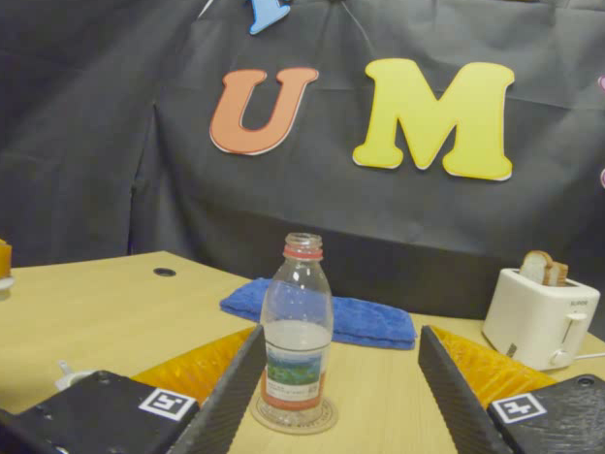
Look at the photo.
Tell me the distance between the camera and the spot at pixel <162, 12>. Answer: 35.7 in
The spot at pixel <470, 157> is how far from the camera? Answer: 21.3 in
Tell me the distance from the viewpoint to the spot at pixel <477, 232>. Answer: 21.3 in
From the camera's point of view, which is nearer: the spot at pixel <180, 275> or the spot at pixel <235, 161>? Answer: The spot at pixel <180, 275>
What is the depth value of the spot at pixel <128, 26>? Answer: 32.0 in
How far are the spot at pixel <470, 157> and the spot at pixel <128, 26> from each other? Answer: 50.1 in
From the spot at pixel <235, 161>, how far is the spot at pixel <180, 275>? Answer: 14.8 in
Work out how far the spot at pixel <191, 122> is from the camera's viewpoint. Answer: 37.3 in
